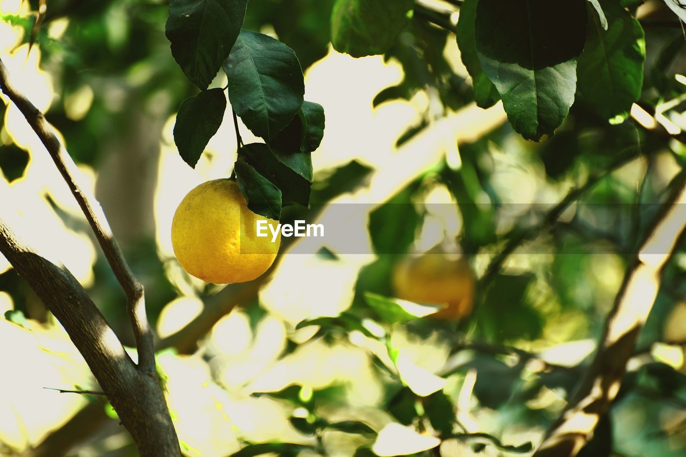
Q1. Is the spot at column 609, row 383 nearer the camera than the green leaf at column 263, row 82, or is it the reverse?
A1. green leaf at column 263, row 82

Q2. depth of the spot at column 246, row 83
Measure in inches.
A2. 25.8

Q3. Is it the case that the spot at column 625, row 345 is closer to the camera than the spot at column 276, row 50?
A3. No.

